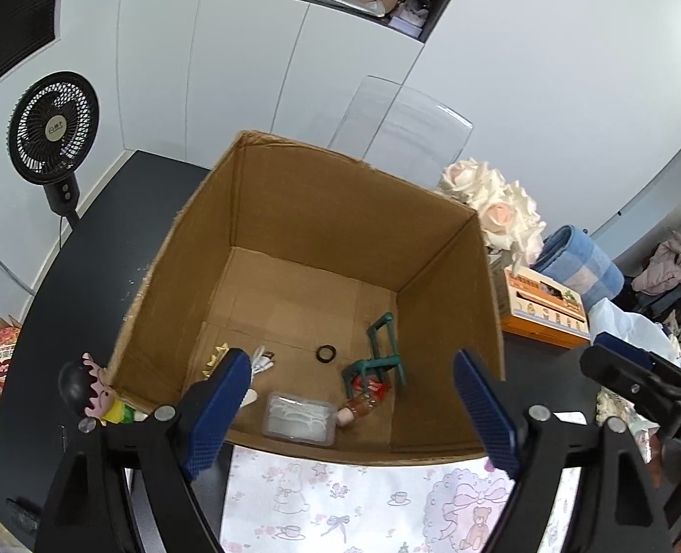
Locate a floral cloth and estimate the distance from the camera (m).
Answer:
[345, 515], 0.306 m

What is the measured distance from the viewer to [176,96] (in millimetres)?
1013

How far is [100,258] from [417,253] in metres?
0.493

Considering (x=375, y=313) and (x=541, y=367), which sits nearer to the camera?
(x=375, y=313)

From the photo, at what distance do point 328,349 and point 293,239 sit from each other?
6.35 inches

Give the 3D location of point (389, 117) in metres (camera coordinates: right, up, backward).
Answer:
(0.191, 0.630, -1.062)

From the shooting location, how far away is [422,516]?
327 millimetres

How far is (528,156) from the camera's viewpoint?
42.80 inches

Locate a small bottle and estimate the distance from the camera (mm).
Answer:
(360,409), 356 mm

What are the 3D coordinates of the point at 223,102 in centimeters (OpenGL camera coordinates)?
(-50.5, 73.5, -105.4)

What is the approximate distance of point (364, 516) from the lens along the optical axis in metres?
0.310

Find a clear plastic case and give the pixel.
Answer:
[301,417]

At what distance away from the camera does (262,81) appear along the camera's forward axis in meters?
0.974

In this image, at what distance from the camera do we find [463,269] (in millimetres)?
334

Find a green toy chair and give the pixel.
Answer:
(384,353)

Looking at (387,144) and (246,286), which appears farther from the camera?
(387,144)

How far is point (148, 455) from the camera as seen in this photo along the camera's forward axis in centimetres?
5.7

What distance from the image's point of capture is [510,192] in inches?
16.38

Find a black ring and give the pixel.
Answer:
[327, 353]

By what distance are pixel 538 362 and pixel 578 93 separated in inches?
43.05

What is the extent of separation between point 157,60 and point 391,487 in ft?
5.122

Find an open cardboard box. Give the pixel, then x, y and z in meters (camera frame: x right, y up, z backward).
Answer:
[296,201], at (-0.054, 0.091, -0.356)

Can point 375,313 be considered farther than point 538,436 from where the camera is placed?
Yes
